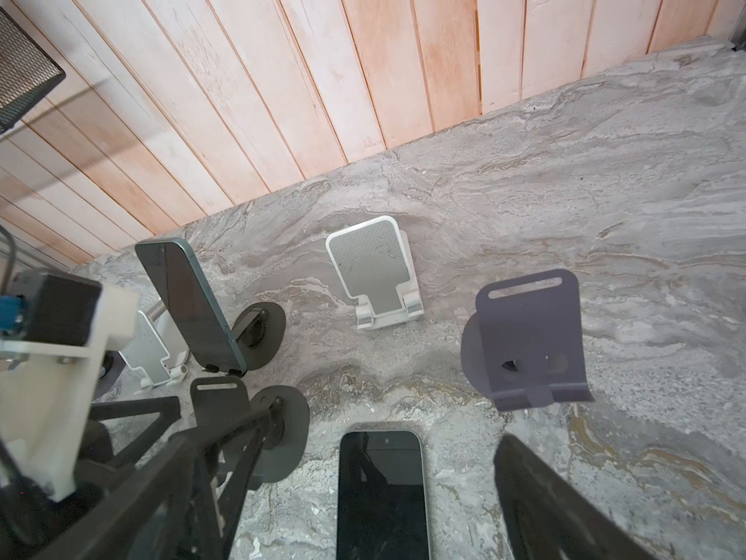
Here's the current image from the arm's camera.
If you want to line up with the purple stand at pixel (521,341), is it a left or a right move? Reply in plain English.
In the photo, the purple stand at pixel (521,341) is found to the right of the gripper.

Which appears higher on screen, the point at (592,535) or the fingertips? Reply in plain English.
In the photo, the fingertips appear higher than the point at (592,535).

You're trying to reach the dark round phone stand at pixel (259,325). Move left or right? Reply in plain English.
For alignment with the dark round phone stand at pixel (259,325), the direction of travel is left.

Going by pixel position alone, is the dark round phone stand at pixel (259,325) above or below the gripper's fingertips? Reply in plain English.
The dark round phone stand at pixel (259,325) appears above the gripper's fingertips in the photo.

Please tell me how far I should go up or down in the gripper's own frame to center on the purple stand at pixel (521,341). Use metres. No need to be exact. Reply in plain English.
For the arm to point straight at the purple stand at pixel (521,341), its up/down shift in the gripper's frame is 0.04 metres down.

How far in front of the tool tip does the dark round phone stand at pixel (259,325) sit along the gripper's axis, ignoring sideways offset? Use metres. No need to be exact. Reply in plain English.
The dark round phone stand at pixel (259,325) lies ahead of the gripper tips, along the gripper axis, by 0.25 metres.

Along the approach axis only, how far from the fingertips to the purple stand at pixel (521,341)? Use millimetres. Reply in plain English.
Counting only the direction the gripper points, the purple stand at pixel (521,341) is ahead of the jaw tips by 100 millimetres.

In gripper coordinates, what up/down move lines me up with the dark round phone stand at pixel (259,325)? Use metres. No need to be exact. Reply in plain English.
In gripper coordinates, the vertical correction needed to align with the dark round phone stand at pixel (259,325) is 0.14 metres down.

